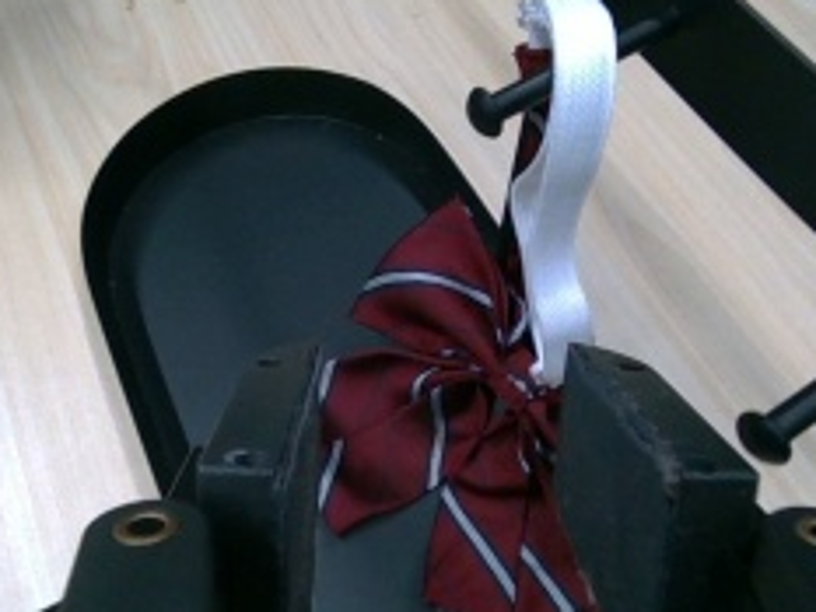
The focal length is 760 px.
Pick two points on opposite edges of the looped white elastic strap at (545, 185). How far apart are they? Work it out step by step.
Real size ≈ 1.5 cm
Edge pixels: (513, 184), (590, 187)
Apparent size = √((590 - 513)² + (187 - 184)²) = 77 px
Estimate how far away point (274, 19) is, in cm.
40.2
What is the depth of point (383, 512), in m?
0.28
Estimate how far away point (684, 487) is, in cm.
6.9
